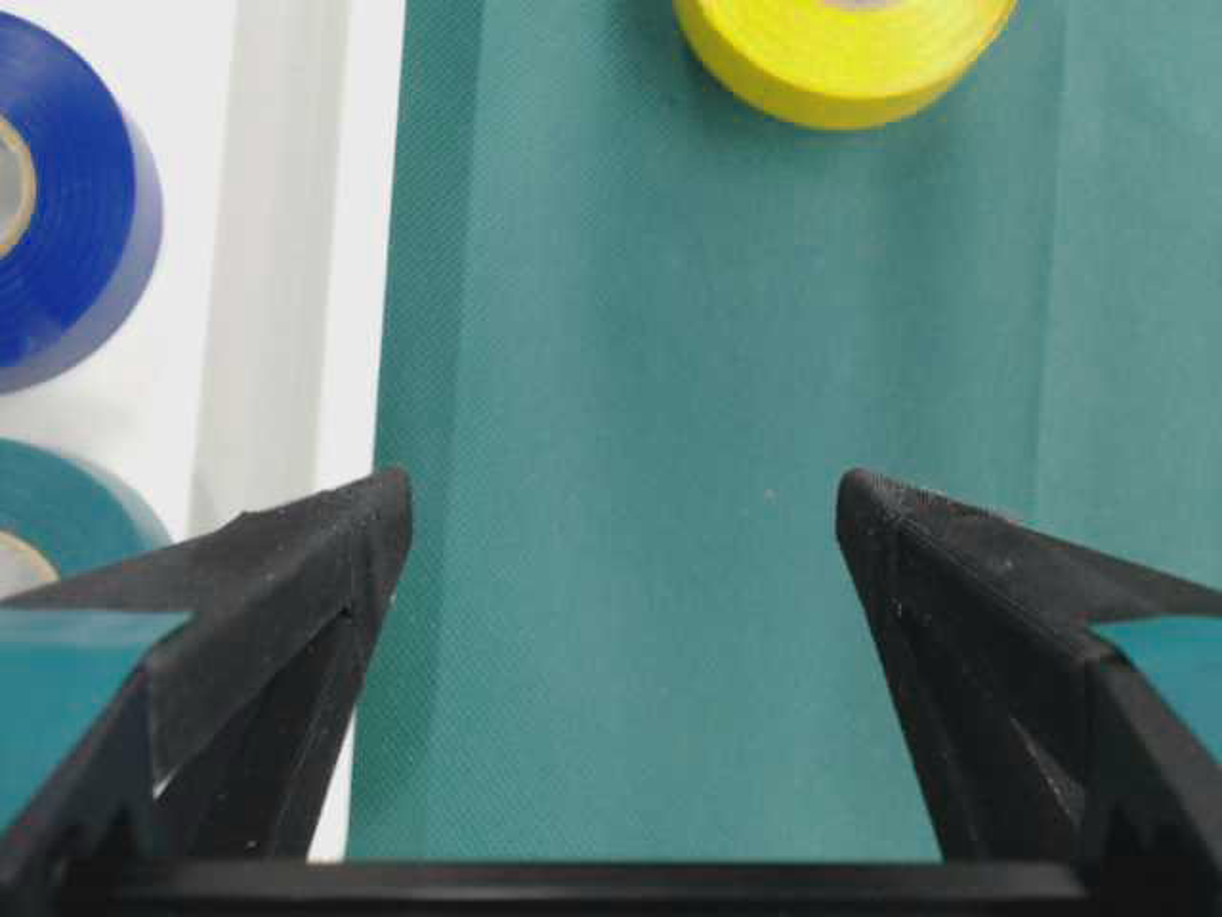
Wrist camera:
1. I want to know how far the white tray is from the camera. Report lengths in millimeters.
Maybe 246 millimeters.
